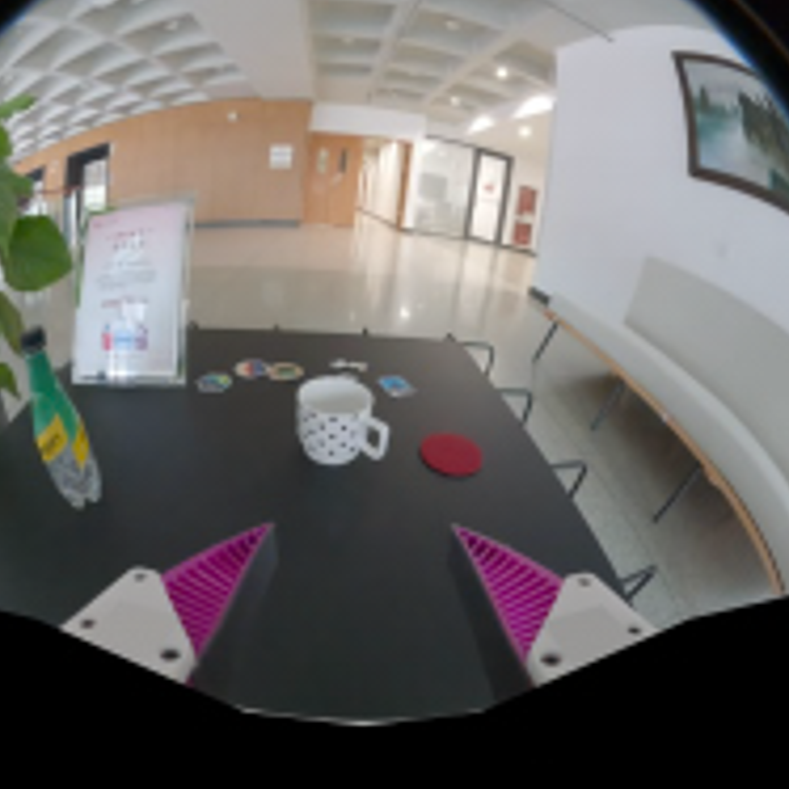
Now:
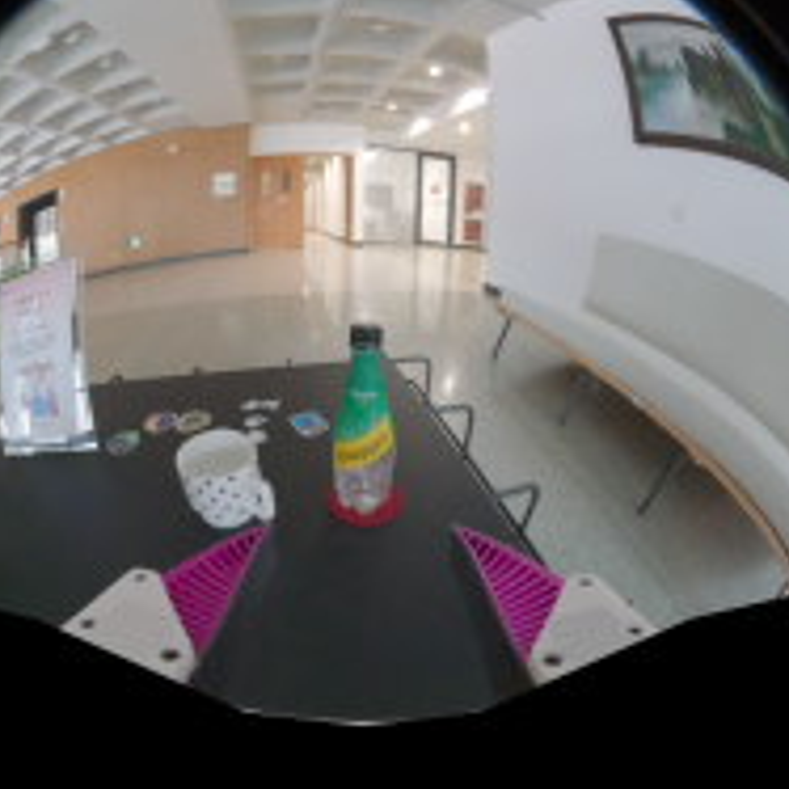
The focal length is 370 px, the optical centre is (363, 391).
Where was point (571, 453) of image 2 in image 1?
[599, 457]
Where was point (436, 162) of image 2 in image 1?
[493, 161]
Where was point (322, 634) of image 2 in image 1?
[425, 559]
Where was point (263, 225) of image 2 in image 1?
[316, 201]
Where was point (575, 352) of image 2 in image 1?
[615, 364]
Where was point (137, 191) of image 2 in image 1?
[191, 153]
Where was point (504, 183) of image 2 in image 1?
[560, 193]
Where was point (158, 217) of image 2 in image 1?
[211, 181]
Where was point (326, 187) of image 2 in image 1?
[381, 171]
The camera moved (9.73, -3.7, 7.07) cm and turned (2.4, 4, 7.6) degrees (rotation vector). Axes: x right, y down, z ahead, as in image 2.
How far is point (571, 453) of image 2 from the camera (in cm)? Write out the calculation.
In image 1: (599, 457)
Lens distortion: too large to triangulate
Depth by eye ≈ 113.3 cm
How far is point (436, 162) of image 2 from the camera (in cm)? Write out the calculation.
In image 1: (493, 161)
Lens distortion: too large to triangulate
Depth by eye ≈ 694.9 cm
